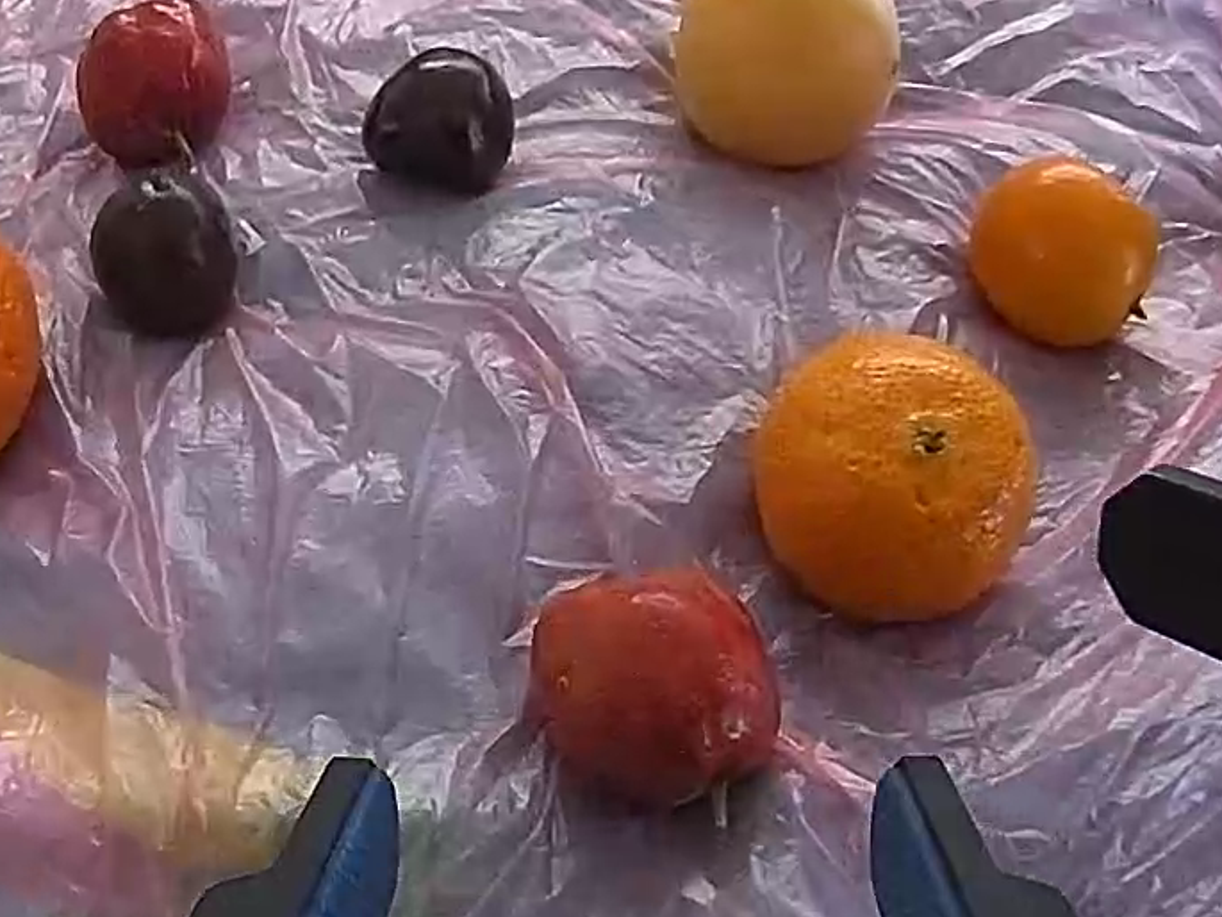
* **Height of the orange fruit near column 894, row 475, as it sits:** 2.1 cm
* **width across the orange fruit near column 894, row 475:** 4.3 cm
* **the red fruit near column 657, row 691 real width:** 3.0 cm
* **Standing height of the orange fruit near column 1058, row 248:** 2.2 cm
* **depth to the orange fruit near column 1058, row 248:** 19.2 cm
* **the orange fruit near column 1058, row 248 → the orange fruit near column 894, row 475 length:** 7.4 cm
